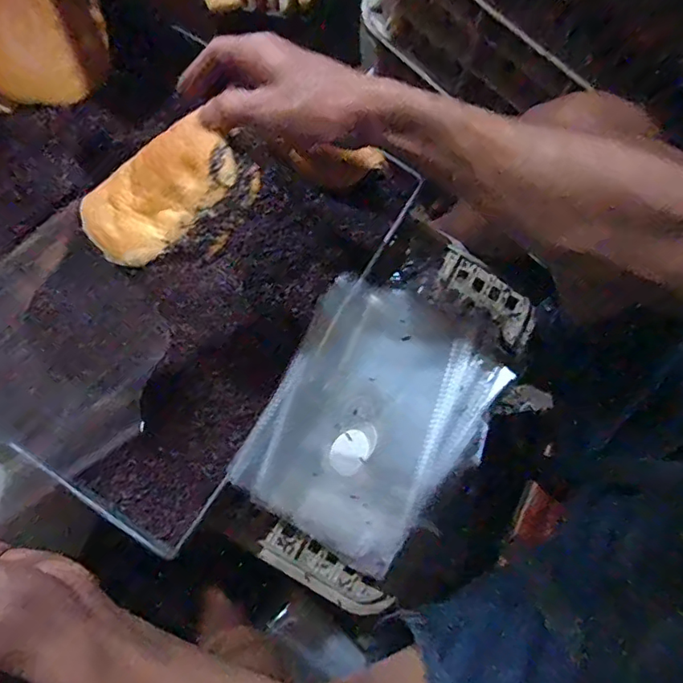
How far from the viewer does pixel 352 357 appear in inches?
19.63

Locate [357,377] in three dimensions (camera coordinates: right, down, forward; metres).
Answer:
(0.015, 0.034, 0.498)

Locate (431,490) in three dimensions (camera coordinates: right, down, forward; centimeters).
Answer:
(8.5, 14.2, 49.7)

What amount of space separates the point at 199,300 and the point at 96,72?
0.27 metres

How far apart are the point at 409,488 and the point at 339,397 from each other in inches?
4.26

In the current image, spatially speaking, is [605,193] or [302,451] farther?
[302,451]

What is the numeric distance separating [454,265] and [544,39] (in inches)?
9.03

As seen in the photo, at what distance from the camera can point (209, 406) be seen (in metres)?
0.52

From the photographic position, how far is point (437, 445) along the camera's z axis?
49.9 centimetres

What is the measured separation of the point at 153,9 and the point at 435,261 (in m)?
0.40

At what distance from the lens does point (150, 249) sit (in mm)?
387

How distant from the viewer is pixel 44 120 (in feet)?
1.75

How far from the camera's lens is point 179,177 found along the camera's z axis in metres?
0.37

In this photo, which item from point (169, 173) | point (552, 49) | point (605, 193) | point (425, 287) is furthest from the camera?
point (425, 287)

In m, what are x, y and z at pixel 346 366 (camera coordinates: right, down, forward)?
(0.005, 0.024, 0.497)

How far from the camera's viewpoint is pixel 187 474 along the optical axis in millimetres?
511

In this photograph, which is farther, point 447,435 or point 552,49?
point 447,435

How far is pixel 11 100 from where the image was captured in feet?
1.70

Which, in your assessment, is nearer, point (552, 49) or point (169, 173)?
point (169, 173)

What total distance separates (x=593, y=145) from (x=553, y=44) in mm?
184

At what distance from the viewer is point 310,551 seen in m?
0.53

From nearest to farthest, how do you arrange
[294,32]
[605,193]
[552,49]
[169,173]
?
[605,193], [169,173], [552,49], [294,32]

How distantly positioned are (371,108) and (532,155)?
10.3 centimetres
